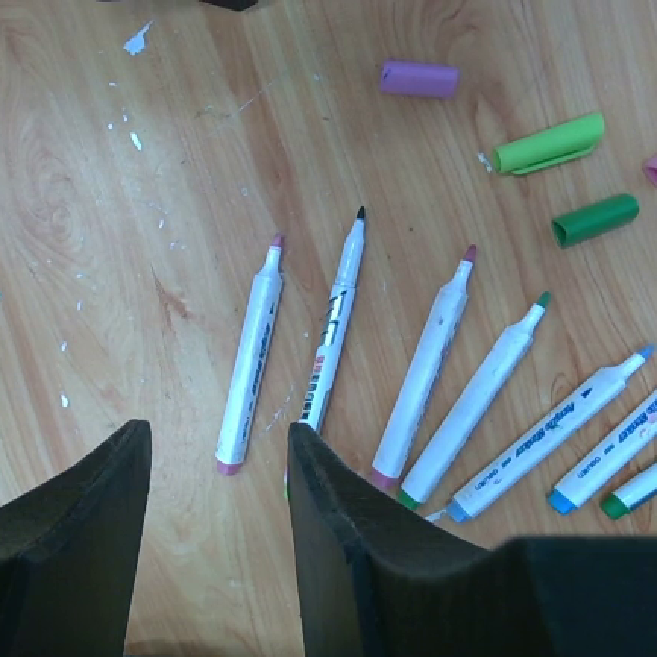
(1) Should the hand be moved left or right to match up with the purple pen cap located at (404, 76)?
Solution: right
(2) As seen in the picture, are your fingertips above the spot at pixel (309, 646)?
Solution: yes
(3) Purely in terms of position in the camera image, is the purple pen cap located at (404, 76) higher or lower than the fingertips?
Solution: higher
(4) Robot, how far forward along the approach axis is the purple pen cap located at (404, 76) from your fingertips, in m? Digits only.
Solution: 0.16
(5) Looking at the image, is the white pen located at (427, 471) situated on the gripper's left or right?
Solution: right
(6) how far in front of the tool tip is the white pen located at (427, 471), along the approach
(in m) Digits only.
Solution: 0.05
